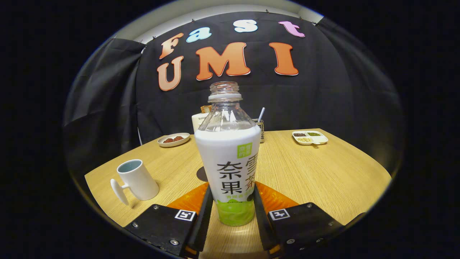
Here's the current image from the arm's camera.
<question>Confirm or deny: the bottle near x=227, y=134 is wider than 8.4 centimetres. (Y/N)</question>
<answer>N</answer>
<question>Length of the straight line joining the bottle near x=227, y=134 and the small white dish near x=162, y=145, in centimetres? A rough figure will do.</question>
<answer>roughly 52 centimetres</answer>
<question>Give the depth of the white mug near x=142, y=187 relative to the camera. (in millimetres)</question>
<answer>roughly 164 millimetres</answer>
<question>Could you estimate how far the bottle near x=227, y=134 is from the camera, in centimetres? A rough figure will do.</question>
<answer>roughly 8 centimetres</answer>
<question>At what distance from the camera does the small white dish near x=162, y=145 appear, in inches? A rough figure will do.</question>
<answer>roughly 19 inches</answer>
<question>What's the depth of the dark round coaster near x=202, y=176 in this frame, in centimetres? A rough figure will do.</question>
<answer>roughly 27 centimetres</answer>
